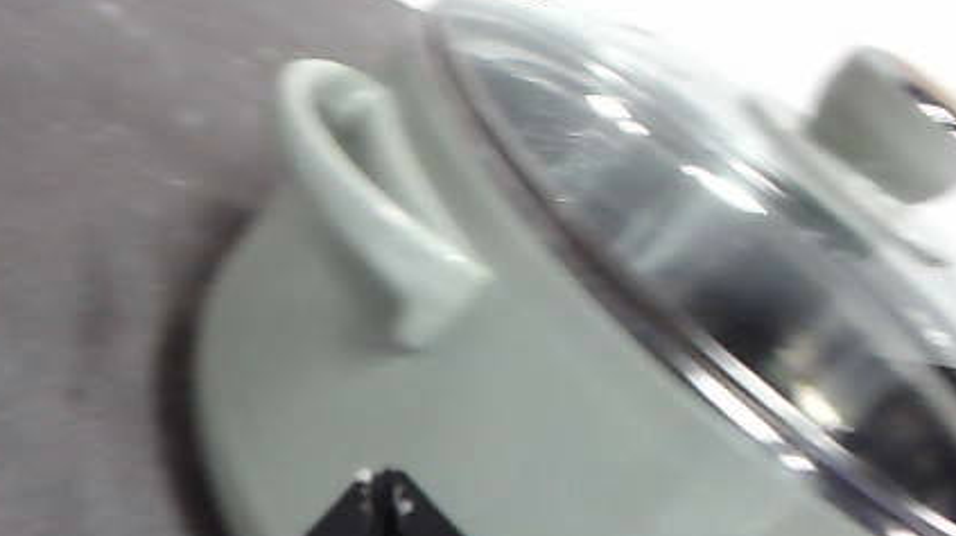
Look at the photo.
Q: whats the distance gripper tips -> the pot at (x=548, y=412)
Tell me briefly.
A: Estimated at 3.2 inches.
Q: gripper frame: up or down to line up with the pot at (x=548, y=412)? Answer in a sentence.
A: The gripper should go down.
